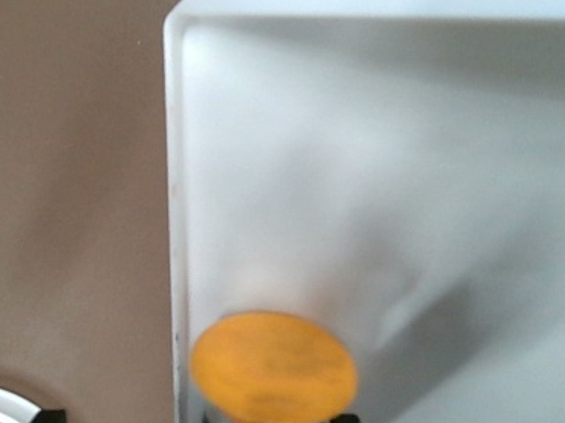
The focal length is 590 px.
Question: Next, the distance between the spot at x=90, y=162 and the button @ x=271, y=382. (in mm) Just the number.
Answer: 264

Question: Relative to the button @ x=271, y=382, how far back does the spot at x=153, y=44 sit? (in mm) Just the number.
Answer: 199

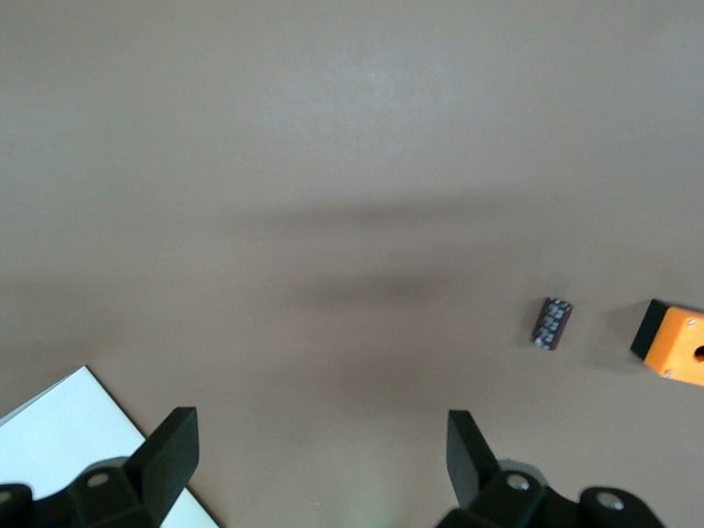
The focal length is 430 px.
Question: Next, the distance between the spot at x=397, y=372 and the small black component @ x=553, y=323. (in mm) Just the number.
Answer: 210

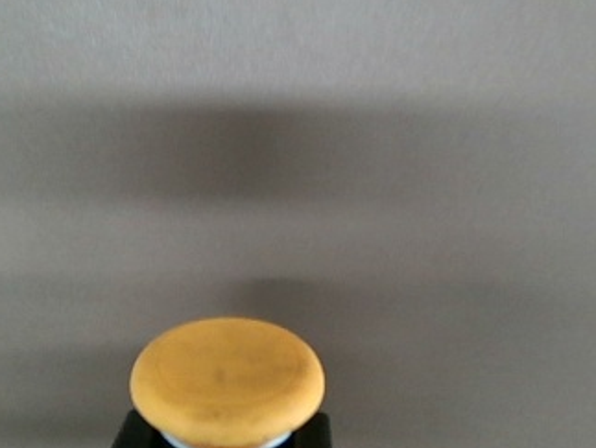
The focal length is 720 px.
Question: Next, the distance between the orange cap @ x=227, y=382 and the spot at x=150, y=23. (in mm) Just the number.
Answer: 112

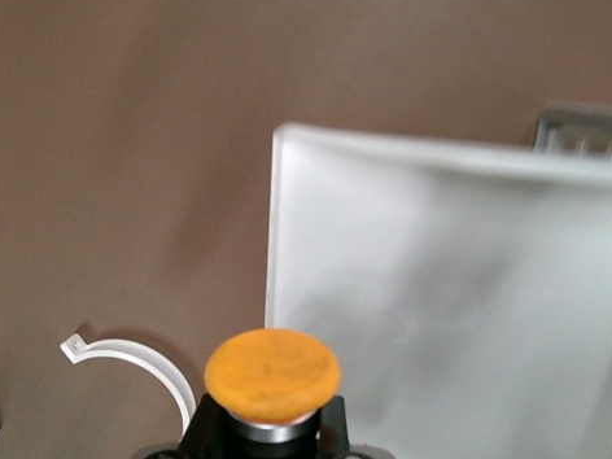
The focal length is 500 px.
Question: Next, the distance between the spot at x=204, y=178 and the orange cap @ x=272, y=376. (in mm) Just the number.
Answer: 355

